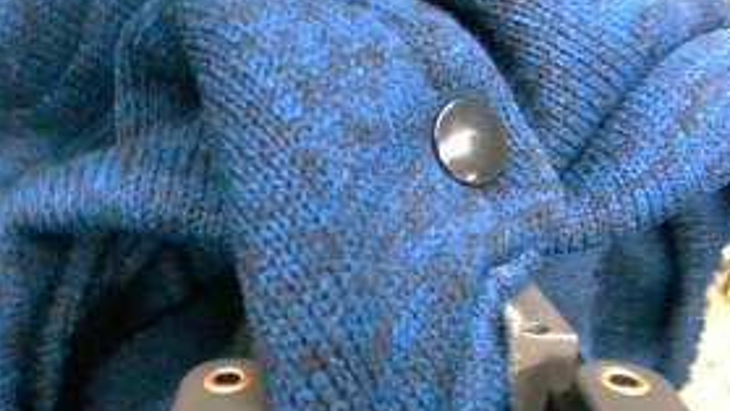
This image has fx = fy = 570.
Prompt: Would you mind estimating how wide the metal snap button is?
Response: about 0.010m

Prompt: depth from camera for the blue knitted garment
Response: about 0.067m

